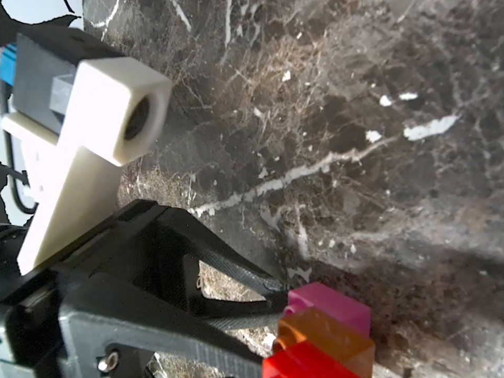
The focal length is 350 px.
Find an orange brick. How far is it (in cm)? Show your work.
Location: (310, 324)
Opposite edges: (278, 325), (374, 355)
Size in the image = √((374 - 278)² + (355 - 325)²) = 101 px
Physical size ≈ 3.4 cm
Depth = focal length · physical size / size in the image = 350 · 3.4 / 101 = 11.8 cm
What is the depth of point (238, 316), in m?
0.18
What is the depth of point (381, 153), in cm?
13.8
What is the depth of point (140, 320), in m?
0.12
